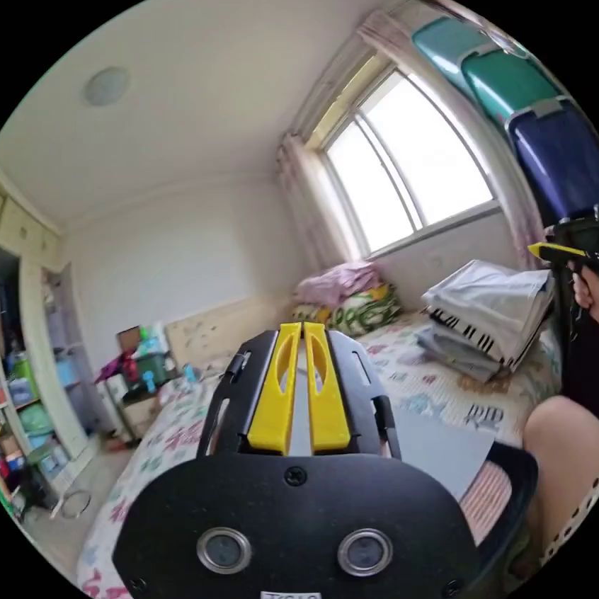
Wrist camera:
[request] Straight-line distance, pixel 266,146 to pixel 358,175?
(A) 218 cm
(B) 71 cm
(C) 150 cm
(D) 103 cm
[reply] C
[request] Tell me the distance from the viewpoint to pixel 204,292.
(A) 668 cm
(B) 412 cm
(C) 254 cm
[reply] C
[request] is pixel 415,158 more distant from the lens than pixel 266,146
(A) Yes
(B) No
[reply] B
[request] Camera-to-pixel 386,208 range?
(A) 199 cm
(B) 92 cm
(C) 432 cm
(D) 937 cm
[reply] A
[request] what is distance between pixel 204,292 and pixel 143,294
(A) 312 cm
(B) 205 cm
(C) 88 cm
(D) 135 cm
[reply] C
